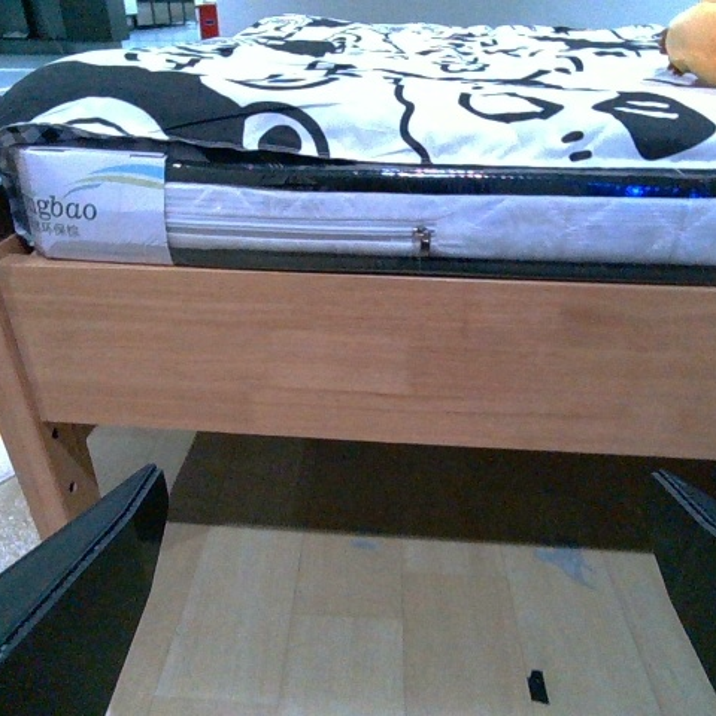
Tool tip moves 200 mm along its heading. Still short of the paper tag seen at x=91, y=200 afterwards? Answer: Yes
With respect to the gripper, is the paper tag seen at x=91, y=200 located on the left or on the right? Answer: Left
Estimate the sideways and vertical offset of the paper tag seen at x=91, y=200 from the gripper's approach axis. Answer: 202 mm left, 46 mm down
